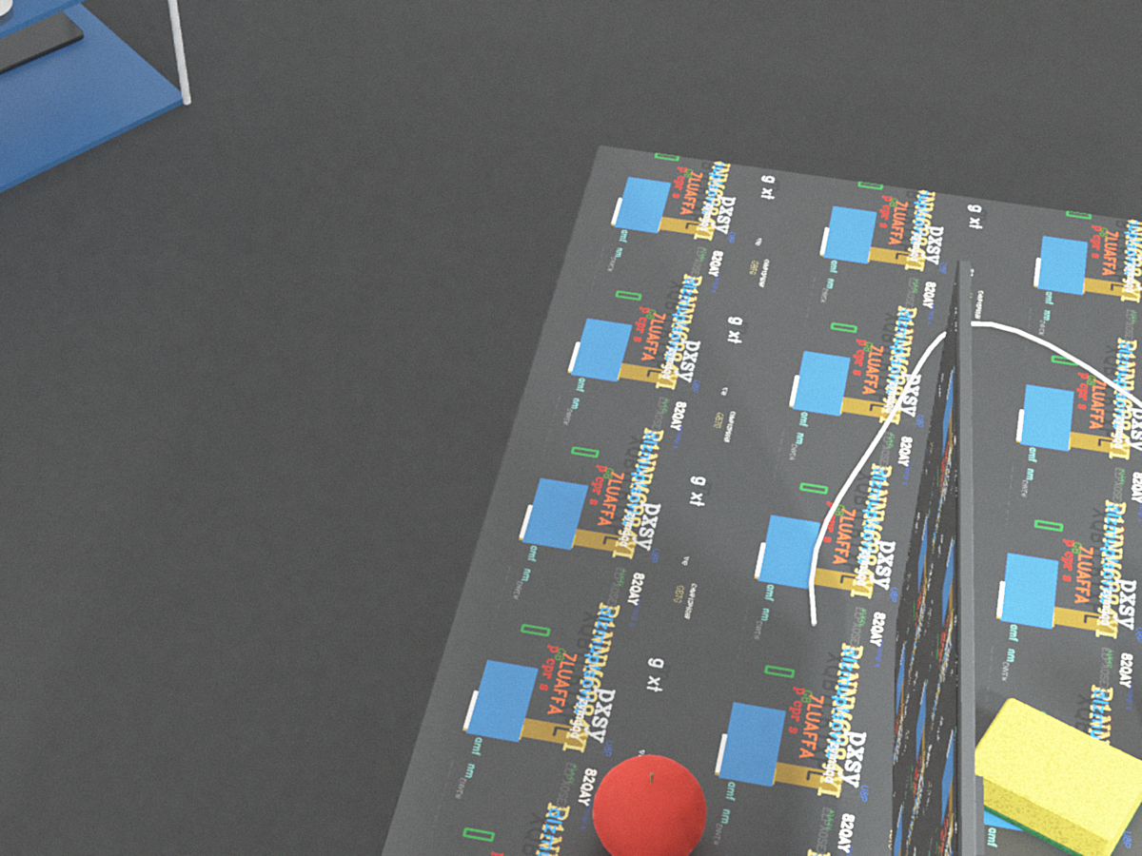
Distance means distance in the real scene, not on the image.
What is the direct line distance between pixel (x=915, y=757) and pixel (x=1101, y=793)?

28 centimeters

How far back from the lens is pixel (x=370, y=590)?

269 centimeters

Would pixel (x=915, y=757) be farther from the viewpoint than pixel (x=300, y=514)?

No

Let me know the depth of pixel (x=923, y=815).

138 centimeters

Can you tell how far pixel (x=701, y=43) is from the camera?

336 centimeters

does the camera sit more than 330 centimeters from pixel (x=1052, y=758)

No

